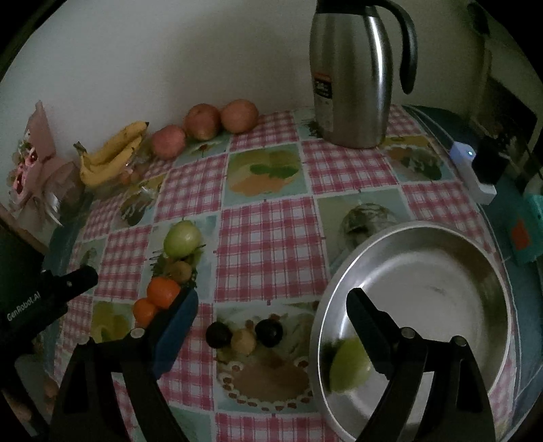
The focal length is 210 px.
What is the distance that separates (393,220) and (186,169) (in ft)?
1.116

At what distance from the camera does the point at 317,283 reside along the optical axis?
0.202 meters

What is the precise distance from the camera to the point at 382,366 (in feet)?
0.206

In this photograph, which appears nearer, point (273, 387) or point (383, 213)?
point (273, 387)

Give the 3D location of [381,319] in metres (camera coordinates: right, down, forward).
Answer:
(0.050, 0.039, 0.078)

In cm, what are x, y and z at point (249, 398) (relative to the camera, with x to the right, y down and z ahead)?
(-2.0, 16.0, 15.4)

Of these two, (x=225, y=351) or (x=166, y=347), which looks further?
(x=225, y=351)

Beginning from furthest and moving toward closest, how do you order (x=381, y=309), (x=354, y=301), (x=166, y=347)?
(x=381, y=309), (x=354, y=301), (x=166, y=347)

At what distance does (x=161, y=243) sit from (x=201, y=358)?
169mm

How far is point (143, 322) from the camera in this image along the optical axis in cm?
18.8

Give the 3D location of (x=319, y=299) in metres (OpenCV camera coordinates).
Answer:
(0.048, 0.065, 0.194)

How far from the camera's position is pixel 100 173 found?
0.328 m

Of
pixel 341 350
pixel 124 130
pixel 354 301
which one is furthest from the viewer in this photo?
pixel 124 130

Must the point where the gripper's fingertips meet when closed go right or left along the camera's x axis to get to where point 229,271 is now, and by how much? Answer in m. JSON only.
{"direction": "left", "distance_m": 0.047}

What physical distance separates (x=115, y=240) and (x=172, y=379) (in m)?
0.261

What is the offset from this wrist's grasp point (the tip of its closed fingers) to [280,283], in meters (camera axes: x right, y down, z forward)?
(0.009, 0.015, 0.081)

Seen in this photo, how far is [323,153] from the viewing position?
0.293 metres

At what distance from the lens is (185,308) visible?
3.65 inches

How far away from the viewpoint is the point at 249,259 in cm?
23.1

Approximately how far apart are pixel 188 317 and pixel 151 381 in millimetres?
50

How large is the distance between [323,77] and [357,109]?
0.065 metres

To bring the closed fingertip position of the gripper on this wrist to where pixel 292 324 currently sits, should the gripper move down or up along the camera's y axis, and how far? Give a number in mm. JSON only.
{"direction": "down", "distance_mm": 51}

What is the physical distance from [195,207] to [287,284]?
0.173 metres

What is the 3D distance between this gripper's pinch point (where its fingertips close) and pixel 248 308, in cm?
8.7

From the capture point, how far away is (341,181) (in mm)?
259

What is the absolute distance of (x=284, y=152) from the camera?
31.0 cm

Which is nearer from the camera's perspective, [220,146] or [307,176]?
[307,176]
